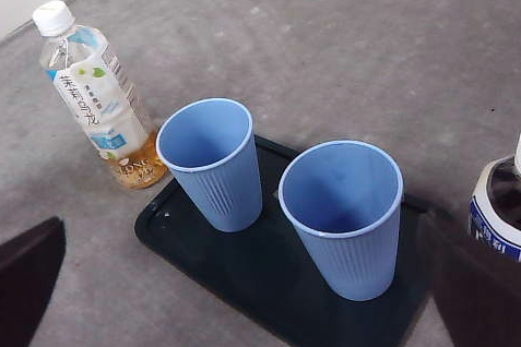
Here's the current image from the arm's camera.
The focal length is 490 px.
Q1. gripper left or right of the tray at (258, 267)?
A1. left

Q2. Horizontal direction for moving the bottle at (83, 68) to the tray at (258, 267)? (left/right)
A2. right

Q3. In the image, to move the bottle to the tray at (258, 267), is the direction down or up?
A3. down

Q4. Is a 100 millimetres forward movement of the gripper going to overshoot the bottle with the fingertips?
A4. no

